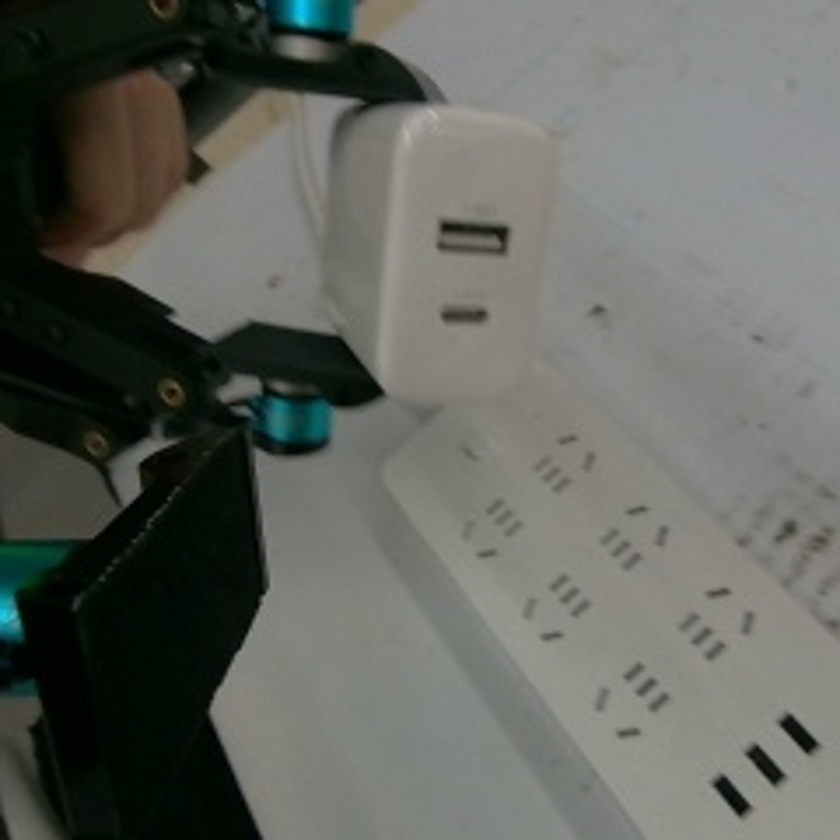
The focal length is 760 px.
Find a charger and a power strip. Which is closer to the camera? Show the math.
Charger: pixel (442, 166), depth: about 12.3 cm
Power strip: pixel (747, 740), depth: about 23.5 cm
Compare the depths: 12.3 < 23.5
Closer: charger
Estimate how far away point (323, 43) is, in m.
0.137
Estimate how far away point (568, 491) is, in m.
0.295
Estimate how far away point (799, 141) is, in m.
0.361
